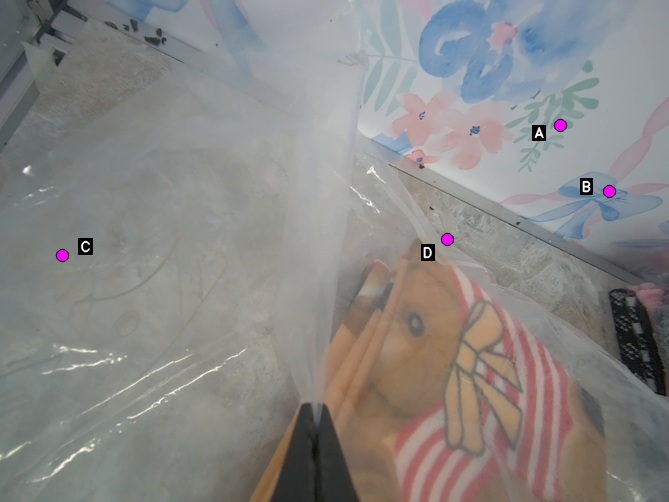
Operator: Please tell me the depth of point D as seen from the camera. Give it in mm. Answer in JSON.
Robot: {"answer_mm": 356}
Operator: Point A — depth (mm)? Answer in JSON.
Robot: {"answer_mm": 333}
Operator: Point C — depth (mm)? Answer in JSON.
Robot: {"answer_mm": 183}
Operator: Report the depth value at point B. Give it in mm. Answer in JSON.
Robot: {"answer_mm": 413}
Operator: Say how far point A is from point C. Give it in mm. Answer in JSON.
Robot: {"answer_mm": 485}
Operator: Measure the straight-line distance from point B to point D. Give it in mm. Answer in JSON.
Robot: {"answer_mm": 253}
